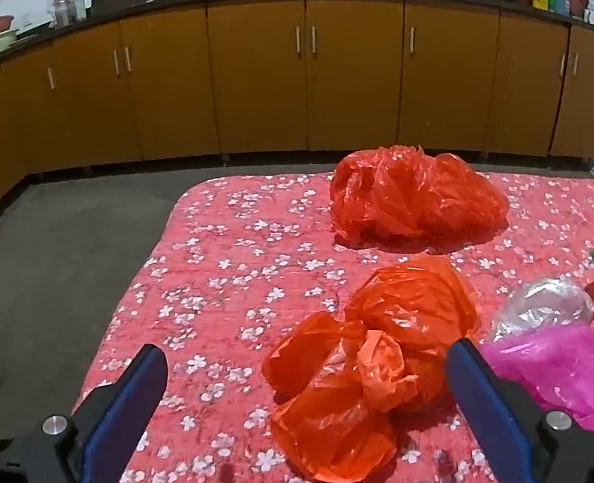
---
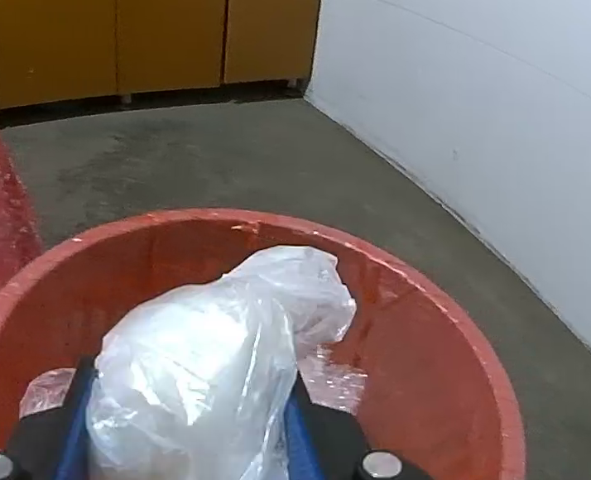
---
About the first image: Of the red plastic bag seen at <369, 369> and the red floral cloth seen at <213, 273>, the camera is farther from the red floral cloth.
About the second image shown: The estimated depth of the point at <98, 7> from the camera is 1388 mm.
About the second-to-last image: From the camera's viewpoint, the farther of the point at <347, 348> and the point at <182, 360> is the point at <182, 360>.
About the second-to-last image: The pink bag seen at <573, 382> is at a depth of 117 mm.
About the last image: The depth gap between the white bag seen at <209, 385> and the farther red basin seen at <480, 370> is 168 mm.
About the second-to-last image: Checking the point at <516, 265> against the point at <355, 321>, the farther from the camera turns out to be the point at <516, 265>.
